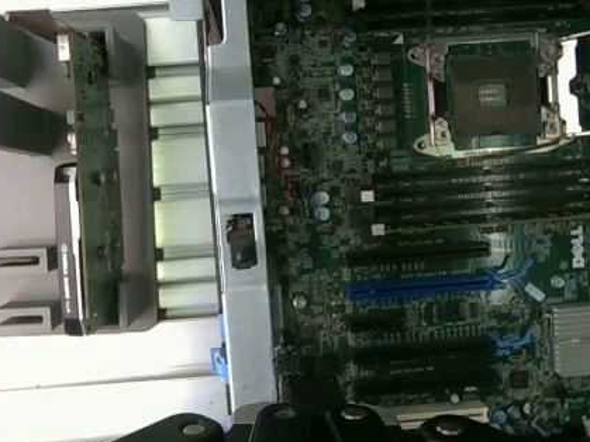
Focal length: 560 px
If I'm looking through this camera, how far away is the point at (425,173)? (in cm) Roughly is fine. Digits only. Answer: 35
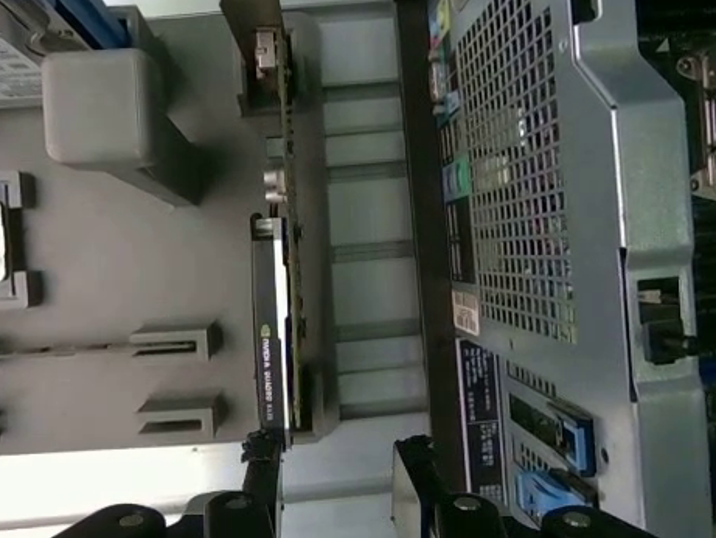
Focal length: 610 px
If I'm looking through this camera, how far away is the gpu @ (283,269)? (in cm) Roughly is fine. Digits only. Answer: 22
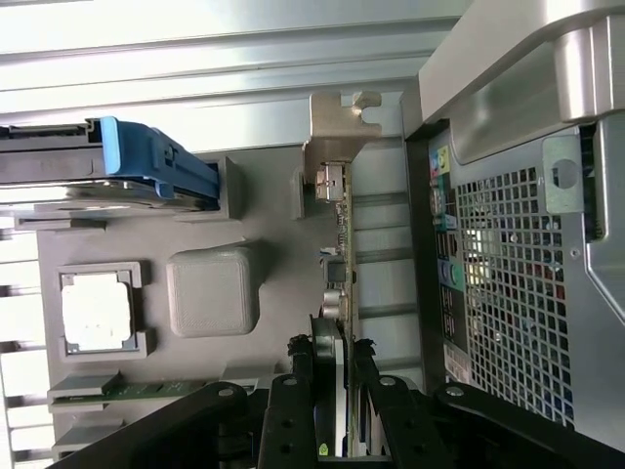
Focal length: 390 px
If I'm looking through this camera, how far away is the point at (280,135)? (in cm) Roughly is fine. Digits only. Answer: 27
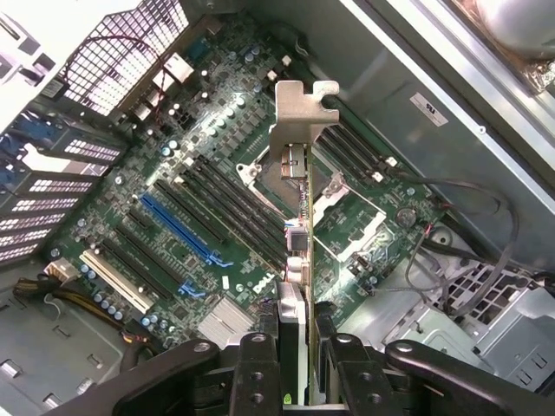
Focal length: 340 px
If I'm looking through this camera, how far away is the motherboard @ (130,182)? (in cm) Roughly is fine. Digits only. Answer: 35
